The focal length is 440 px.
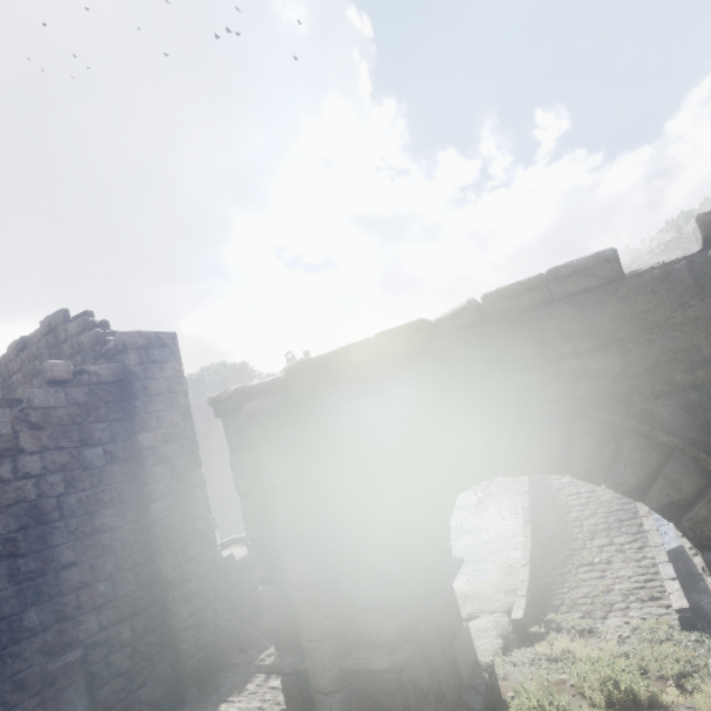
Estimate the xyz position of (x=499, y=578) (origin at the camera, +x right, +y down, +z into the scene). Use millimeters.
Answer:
(5363, 8280, 15745)

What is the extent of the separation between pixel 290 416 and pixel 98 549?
5232 millimetres

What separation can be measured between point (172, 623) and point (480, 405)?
25.7 feet

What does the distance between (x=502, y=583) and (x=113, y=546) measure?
12197 mm

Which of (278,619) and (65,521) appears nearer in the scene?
(278,619)

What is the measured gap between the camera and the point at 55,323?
1145cm

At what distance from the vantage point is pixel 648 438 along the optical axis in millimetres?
4093

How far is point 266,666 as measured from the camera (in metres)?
5.77

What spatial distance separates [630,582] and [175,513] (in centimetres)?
1222

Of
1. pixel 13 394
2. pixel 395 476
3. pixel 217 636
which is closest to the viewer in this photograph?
pixel 395 476

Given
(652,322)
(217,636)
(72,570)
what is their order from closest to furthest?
1. (652,322)
2. (72,570)
3. (217,636)

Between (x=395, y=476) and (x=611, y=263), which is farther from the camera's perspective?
(x=395, y=476)

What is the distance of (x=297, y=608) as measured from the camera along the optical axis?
5.53 metres

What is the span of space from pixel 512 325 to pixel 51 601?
857 centimetres

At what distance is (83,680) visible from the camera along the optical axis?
7.41 metres

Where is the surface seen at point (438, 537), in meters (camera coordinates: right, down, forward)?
(1.32, 2.89, 6.80)

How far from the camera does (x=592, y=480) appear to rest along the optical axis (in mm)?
4355

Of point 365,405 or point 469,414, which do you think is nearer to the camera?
point 469,414

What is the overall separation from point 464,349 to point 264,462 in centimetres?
299

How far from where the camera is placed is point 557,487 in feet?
55.3

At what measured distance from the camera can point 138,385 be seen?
954cm

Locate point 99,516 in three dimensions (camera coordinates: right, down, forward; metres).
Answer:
(-4.80, 3.06, 8.45)

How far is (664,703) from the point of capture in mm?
6111
